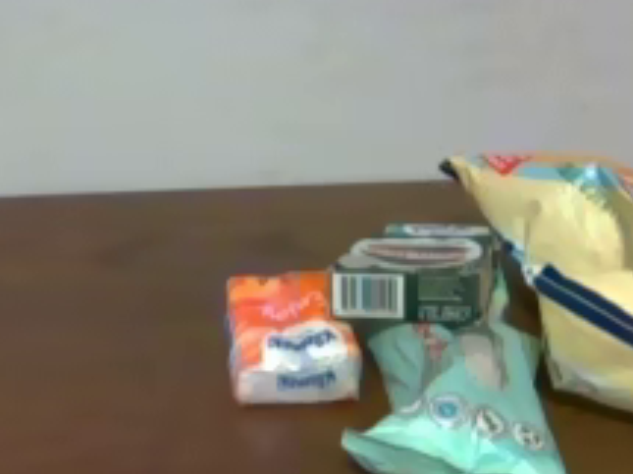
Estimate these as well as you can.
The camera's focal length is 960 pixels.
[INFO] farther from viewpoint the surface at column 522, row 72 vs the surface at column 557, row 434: surface at column 522, row 72
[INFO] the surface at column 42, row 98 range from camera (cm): 57
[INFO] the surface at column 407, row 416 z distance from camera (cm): 36
